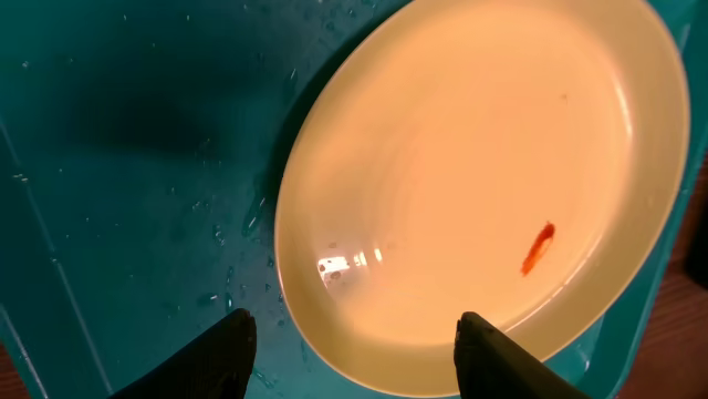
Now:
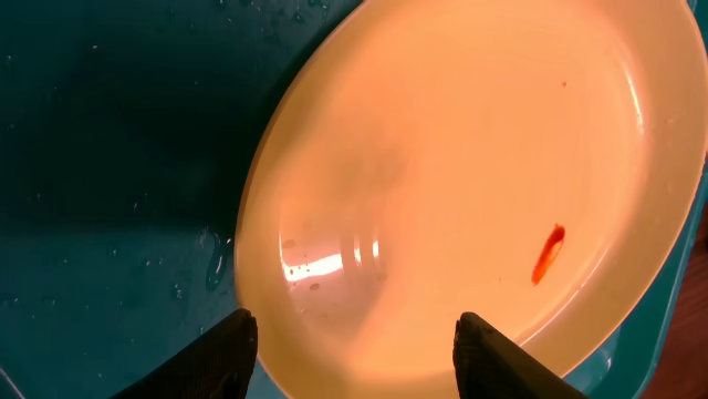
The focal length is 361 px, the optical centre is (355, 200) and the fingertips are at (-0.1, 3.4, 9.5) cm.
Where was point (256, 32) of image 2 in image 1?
[315, 19]
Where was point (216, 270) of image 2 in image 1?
[249, 224]
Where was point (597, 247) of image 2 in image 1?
[583, 248]
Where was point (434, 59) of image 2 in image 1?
[456, 61]
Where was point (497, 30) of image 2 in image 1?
[512, 43]
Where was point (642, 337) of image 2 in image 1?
[618, 341]
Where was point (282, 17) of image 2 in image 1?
[339, 10]
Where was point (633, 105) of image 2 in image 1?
[624, 124]
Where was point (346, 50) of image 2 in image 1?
[384, 48]
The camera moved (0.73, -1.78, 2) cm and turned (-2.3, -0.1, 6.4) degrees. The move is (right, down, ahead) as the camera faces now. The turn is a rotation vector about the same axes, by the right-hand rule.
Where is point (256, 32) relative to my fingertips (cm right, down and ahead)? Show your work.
Same point in image 1: (315, 19)
Lens distortion: small
With the camera's turn undone = (315, 19) rotated by (2.3, 0.1, -6.4) degrees = (294, 6)
Shift in x = 294 - 256 = 38 px
Pixels from centre = 294 - 355 = -61 px
Depth = (focal length * move right - pixels from centre * move ahead) / shift = (361 * 0.73 - (-61) * 2) / 38 = (263.53 - (-122)) / 38 = 385.53 / 38 = 10.1 cm
Right of the camera = (x - centre x) * depth / focal length = (256 - 355) * 10.1 / 361 = -2.8 cm
Down from the camera = (y - centre y) * depth / focal length = (32 - 200) * 10.1 / 361 = -4.7 cm
From the fingertips = (right, down, depth) - fingertips = (-2.8, -4.7, 10.1) - (-0.1, 3.4, 9.5) = (-2.7, -8.1, 0.6) cm
Would closing now pinch that exact spot? no
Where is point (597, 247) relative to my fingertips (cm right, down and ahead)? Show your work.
Same point in image 1: (583, 248)
Lens distortion: small
With the camera's turn undone = (583, 248) rotated by (2.3, 0.1, -6.4) degrees = (586, 208)
Shift in y = 208 - 247 = -39 px
Pixels from centre = 208 - 200 = 8 px
Depth = (focal length * move down - pixels from centre * move ahead) / shift = (361 * (-1.78) - 8 * 2) / (-39) = (-642.58 - 16) / (-39) = -658.58 / (-39) = 16.9 cm
Right of the camera ≈ 11.5 cm
Down from the camera ≈ 2.2 cm
From the fingertips = (right, down, depth) - fingertips = (11.5, 2.2, 16.9) - (-0.1, 3.4, 9.5) = (11.6, -1.2, 7.4) cm
Would closing now pinch that exact spot? no
